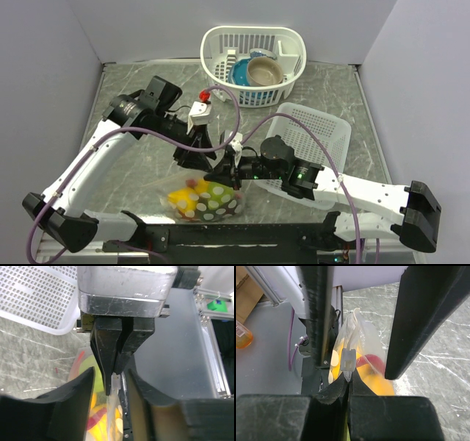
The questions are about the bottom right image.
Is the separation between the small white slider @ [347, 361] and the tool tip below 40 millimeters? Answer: no
